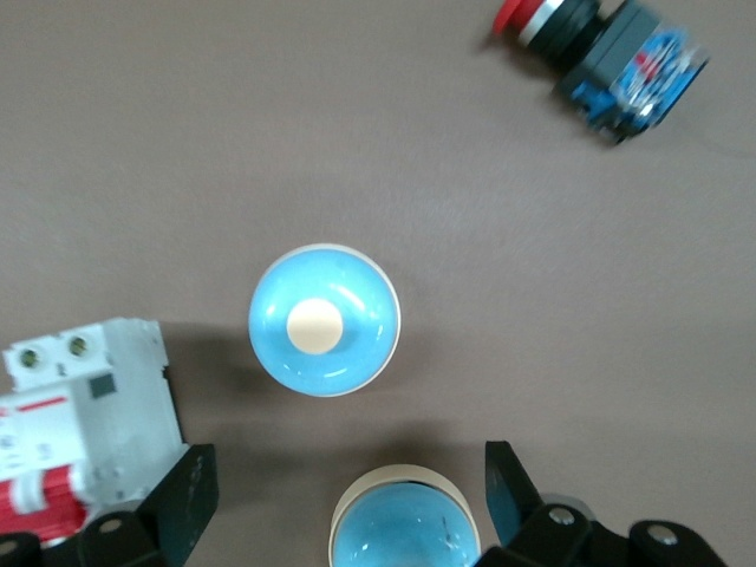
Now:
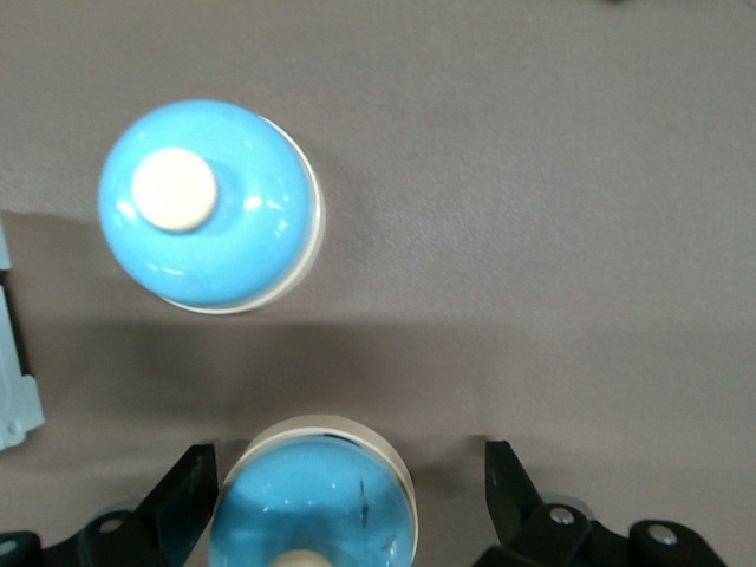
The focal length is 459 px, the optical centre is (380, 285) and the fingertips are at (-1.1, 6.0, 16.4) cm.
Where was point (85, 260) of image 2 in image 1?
[222, 356]
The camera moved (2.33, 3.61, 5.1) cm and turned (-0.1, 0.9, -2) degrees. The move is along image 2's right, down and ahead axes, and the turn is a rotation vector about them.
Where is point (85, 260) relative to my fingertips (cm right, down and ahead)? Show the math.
In image 1: (222, 356)
Lens distortion: small
Without the rotation = (222, 356) rotated by (0.1, -0.9, 2) degrees = (212, 350)
Disparity in x = 212 − 85 = 127 px
Pixels from centre = 212 − 380 = -168 px
Depth = (focal length × move right − pixels from centre × move ahead) ÷ disparity = (459 × 2.33 − (-168) × 5.1) ÷ 127 = (1069.47 − (-856.8)) ÷ 127 = 1926.27 ÷ 127 = 15.2 cm
Right of the camera = (x − centre x) × depth ÷ focal length = (85 − 380) × 15.2 ÷ 459 = -9.8 cm
Down from the camera = (y − centre y) × depth ÷ focal length = (260 − 285) × 15.2 ÷ 459 = -0.8 cm
Offset = (right, down, depth) − fingertips = (-9.8, -0.8, 15.2) − (-1.1, 6.0, 16.4) = (-8.7, -6.8, -1.2) cm
Would closing now pinch that exact spot? no
